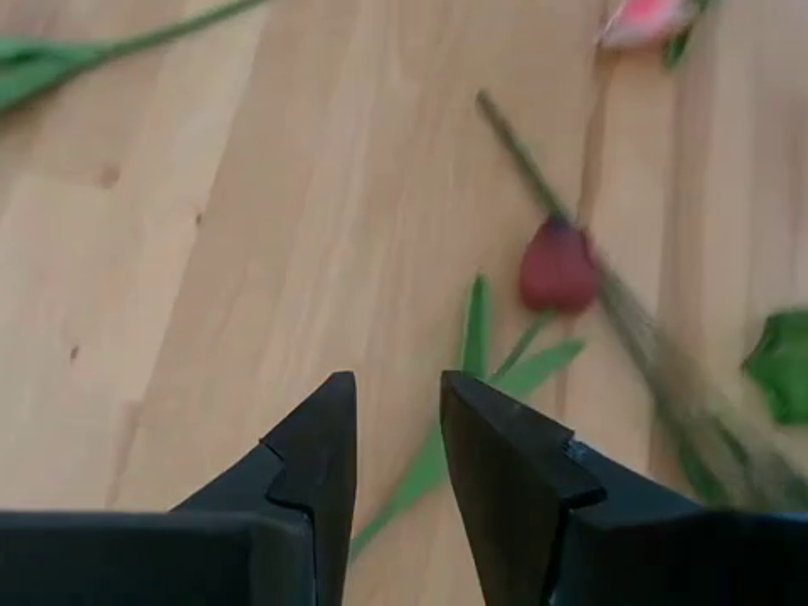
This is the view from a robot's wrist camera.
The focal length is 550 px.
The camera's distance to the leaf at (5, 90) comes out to 28 cm.
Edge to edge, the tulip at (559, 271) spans 3 cm.
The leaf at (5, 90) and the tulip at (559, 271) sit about 29 cm from each other.
